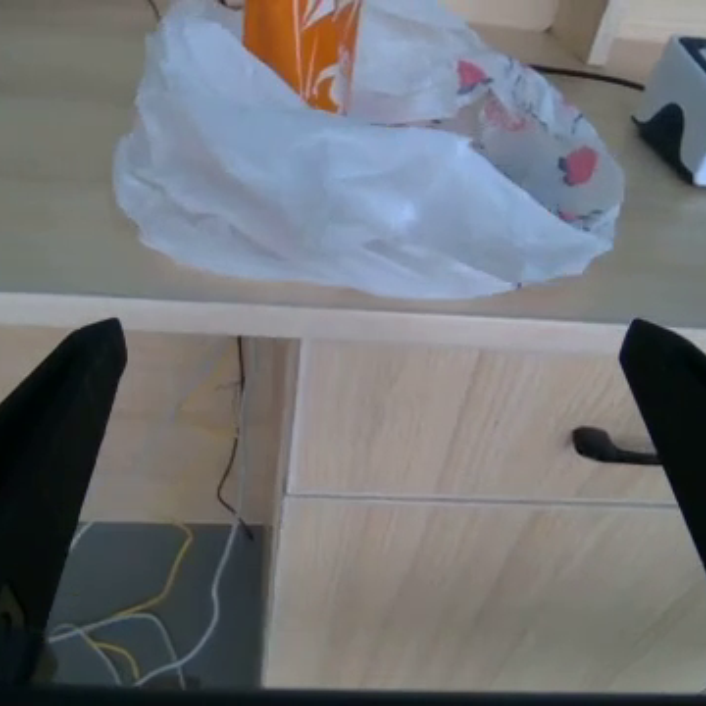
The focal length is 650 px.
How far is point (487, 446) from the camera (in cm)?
37.7
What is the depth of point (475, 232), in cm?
25.7
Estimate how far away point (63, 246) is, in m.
0.315
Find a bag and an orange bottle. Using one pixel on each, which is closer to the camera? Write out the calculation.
Bag: pixel (438, 195), depth ≈ 23.7 cm
Orange bottle: pixel (299, 30), depth ≈ 31.6 cm
Compare the depths: 23.7 < 31.6
Answer: bag
